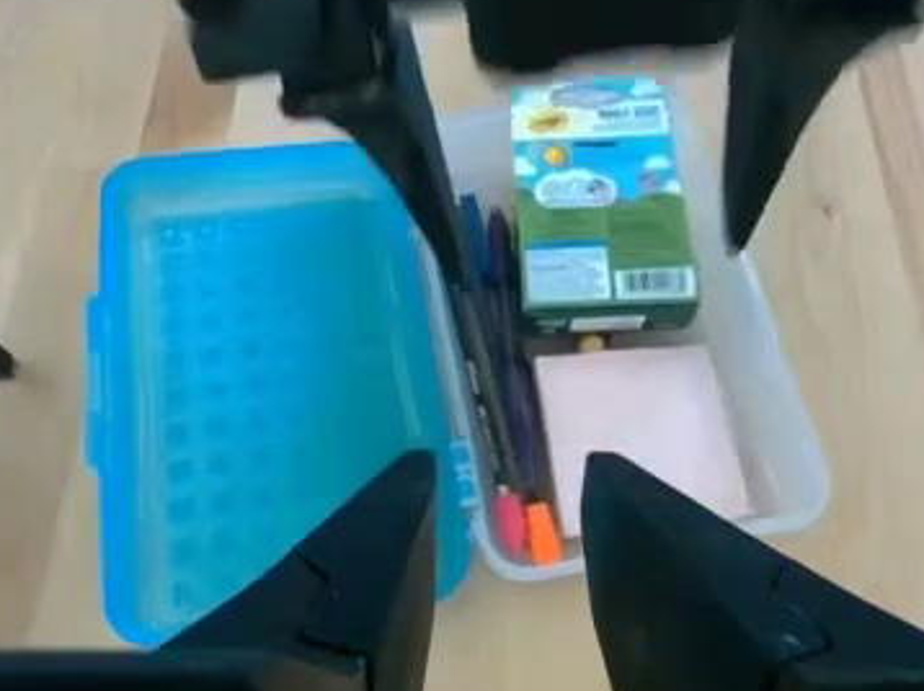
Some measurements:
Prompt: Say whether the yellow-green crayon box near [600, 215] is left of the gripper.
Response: No

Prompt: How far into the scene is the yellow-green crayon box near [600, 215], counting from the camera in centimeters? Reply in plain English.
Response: 35.6 centimetres from the camera.

